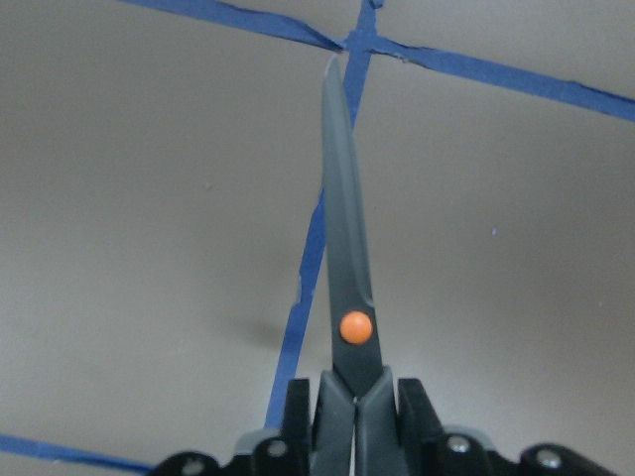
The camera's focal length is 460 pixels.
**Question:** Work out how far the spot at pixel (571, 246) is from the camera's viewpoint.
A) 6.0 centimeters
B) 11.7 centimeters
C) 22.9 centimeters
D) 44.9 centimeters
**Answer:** C)

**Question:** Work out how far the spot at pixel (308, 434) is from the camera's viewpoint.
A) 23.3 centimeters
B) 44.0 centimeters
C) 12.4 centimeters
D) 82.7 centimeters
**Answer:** C)

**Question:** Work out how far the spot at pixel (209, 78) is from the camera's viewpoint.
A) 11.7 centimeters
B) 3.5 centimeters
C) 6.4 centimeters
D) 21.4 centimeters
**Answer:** D)

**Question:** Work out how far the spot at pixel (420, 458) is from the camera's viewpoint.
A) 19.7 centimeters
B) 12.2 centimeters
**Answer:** B)

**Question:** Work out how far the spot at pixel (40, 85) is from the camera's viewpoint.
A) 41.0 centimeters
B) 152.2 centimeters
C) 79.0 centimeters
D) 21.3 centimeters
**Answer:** D)

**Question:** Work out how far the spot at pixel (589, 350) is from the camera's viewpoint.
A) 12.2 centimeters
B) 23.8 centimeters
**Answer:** B)

